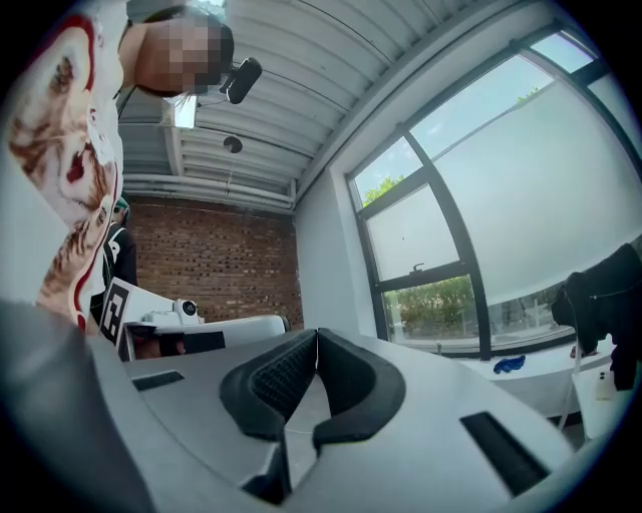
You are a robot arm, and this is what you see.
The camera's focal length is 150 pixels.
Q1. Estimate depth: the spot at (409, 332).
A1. about 121.9cm

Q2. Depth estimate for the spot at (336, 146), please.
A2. about 166.1cm

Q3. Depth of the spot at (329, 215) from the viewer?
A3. about 181.0cm

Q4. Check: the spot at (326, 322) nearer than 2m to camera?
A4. yes

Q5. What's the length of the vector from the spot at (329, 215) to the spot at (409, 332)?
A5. about 153.1cm

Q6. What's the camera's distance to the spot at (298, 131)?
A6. about 162.9cm

